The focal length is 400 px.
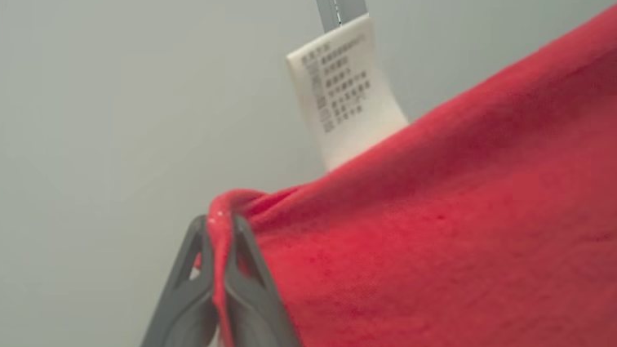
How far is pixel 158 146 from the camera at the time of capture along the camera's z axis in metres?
0.52

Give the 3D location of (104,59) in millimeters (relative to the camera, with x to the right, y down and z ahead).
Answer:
(-250, -143, 466)

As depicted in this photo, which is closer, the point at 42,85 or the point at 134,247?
the point at 42,85

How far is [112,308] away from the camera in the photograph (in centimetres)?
51.0

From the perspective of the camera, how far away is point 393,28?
68.8cm

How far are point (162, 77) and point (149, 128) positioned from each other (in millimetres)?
69

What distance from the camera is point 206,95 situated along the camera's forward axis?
21.46 inches

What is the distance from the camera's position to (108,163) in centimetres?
48.5

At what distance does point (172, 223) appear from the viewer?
0.54 metres

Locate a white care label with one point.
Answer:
(343, 90)

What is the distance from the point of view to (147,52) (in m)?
0.49

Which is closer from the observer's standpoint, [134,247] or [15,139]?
[15,139]

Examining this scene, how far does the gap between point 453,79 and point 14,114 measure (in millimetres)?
695

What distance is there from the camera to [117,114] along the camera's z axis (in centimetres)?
48.4

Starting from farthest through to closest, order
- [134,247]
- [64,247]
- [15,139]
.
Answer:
1. [134,247]
2. [64,247]
3. [15,139]

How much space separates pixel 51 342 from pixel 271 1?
22.13 inches

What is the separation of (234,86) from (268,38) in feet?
0.28

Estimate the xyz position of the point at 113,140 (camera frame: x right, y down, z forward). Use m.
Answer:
(-0.250, -0.043, 0.485)
